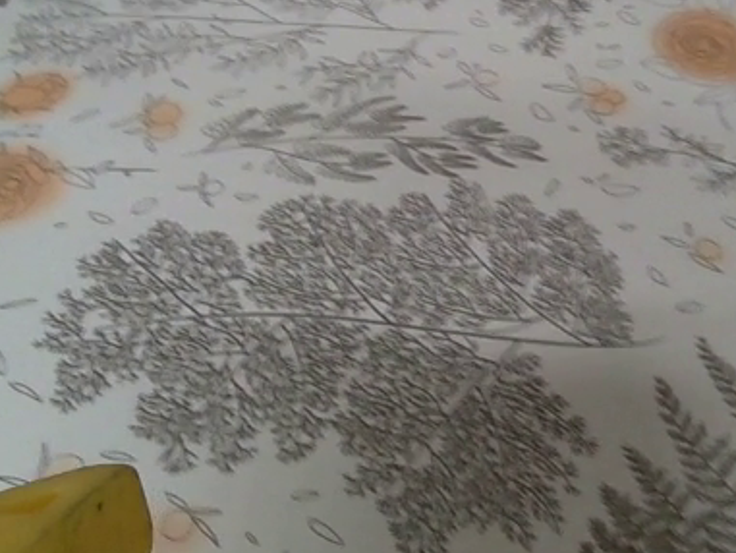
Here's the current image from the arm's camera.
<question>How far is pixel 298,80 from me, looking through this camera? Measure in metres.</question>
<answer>The depth is 0.26 metres.</answer>
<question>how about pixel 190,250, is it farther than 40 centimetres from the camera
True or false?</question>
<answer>False.</answer>
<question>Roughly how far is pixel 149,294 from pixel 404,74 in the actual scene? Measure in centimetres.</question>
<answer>That's roughly 11 centimetres.</answer>
